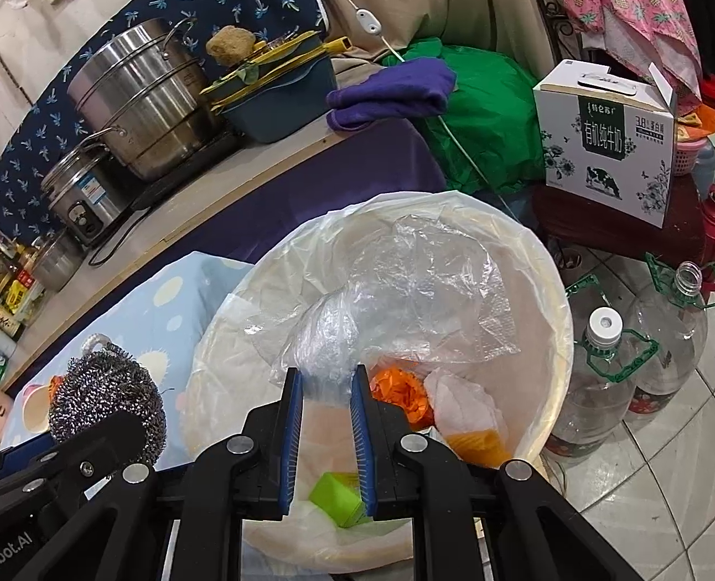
Q: Which of these two is further from the camera: the spot at (110, 235), the spot at (384, 347)? Answer in a sentence.
A: The more distant is the spot at (110, 235).
Q: From the spot at (81, 189), how far is the spot at (312, 92)? Tell me briefly.
A: approx 625 millimeters
Q: Distance from camera to the spot at (420, 10): does it exceed 1000 millimeters? Yes or no?
A: no
